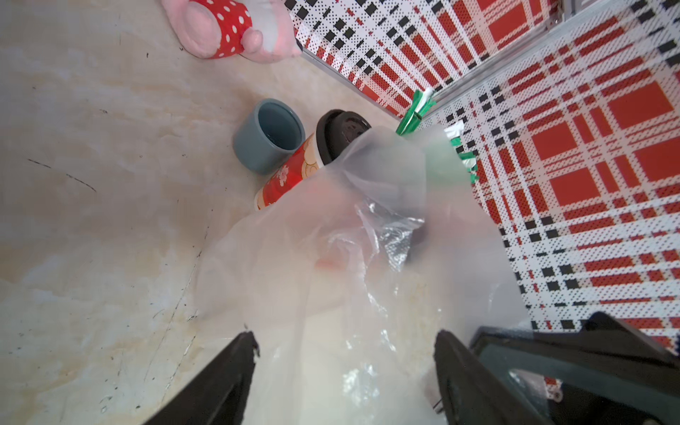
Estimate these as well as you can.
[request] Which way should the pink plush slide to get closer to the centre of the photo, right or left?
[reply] right
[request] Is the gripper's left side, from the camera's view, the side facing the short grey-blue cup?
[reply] yes
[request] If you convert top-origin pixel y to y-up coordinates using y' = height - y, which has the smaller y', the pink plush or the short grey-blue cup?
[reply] the short grey-blue cup
